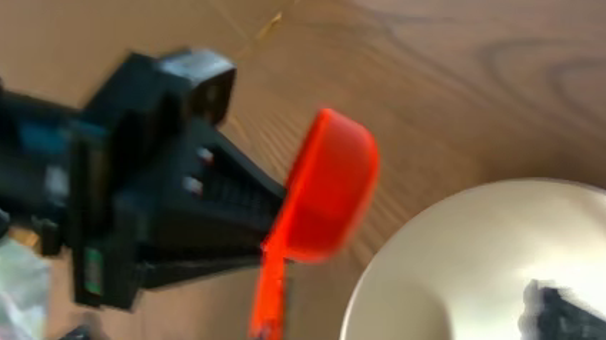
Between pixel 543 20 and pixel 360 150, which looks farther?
pixel 543 20

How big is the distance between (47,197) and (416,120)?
390 mm

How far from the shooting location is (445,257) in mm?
283

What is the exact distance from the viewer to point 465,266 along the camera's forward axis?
0.938 feet

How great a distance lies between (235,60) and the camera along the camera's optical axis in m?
0.914

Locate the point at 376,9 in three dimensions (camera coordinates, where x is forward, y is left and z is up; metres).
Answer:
(0.691, -0.109, 0.238)

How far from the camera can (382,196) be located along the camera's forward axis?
454 mm

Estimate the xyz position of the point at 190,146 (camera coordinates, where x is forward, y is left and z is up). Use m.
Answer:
(0.195, 0.047, 0.010)

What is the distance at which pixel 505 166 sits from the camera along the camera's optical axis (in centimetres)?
38.7

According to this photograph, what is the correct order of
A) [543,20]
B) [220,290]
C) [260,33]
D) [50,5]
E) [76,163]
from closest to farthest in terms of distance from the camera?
[76,163] → [543,20] → [220,290] → [50,5] → [260,33]

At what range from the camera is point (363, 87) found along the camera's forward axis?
58.7 centimetres

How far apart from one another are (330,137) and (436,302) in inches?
6.67

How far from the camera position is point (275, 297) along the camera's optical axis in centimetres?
13.3

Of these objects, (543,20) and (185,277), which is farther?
(543,20)

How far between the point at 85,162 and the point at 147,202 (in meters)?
0.025

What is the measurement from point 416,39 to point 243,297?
373 mm

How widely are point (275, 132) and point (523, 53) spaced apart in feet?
1.090

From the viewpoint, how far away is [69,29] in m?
0.792

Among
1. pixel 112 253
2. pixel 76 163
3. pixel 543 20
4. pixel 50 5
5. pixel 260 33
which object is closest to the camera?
pixel 76 163

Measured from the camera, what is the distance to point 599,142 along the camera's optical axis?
348 mm

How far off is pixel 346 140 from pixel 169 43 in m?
0.763

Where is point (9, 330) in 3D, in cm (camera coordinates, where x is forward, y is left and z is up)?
(96.0, 61.9, -33.9)
